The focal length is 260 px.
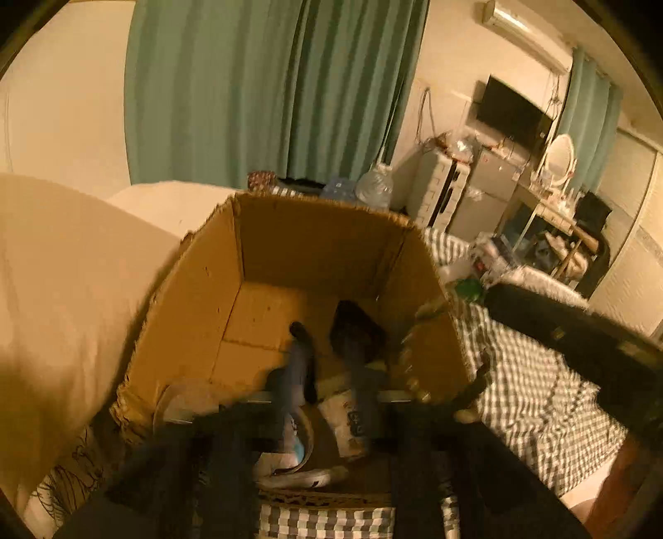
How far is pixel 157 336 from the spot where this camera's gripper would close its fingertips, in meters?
0.120

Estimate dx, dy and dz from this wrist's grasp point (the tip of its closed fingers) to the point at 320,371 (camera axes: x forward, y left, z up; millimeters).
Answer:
(156, 2, -68)

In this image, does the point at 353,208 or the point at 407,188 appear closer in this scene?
the point at 353,208

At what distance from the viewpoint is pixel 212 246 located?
0.778 ft

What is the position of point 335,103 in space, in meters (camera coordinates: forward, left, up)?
(1.606, -0.106, 1.378)

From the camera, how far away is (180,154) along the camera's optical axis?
743 mm

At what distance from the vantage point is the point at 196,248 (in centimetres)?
20.5

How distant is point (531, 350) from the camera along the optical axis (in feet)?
1.158

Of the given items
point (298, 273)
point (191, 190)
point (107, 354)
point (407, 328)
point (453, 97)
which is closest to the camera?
point (107, 354)

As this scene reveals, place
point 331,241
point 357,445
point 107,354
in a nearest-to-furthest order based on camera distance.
1. point 107,354
2. point 357,445
3. point 331,241

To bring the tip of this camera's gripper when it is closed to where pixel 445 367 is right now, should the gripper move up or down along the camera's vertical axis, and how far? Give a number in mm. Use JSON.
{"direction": "down", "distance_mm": 33}

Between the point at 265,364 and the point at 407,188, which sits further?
the point at 407,188

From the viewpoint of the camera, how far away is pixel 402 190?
1.936 meters

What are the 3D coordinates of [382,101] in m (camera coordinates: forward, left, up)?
(1.534, -0.459, 1.379)

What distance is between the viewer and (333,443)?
22.7 centimetres

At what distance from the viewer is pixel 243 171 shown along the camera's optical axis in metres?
1.231

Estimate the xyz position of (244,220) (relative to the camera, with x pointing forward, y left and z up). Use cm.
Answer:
(28.3, 9.0, 7.3)

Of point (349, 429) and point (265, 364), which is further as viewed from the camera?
point (265, 364)

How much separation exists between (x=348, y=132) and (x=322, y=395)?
2.001m

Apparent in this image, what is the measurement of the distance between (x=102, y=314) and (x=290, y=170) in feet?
6.914

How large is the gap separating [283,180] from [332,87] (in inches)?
35.57

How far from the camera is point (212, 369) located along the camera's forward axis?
0.261m

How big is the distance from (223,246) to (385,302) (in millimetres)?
216

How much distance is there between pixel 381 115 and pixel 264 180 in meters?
1.028

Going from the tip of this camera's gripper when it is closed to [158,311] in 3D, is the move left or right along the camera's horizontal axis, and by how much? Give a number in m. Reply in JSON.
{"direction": "left", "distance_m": 0.116}

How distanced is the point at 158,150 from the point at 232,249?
0.664 metres

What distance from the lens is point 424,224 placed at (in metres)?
1.708
